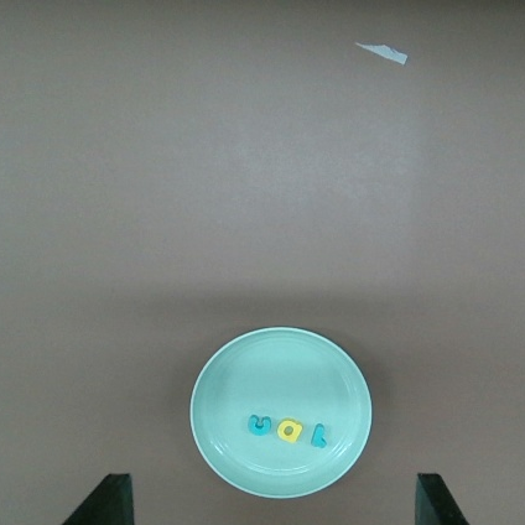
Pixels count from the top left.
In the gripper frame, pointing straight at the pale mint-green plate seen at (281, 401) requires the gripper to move down.
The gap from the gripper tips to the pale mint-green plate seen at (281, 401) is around 38.3 centimeters.
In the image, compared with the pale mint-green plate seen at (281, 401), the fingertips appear lower.
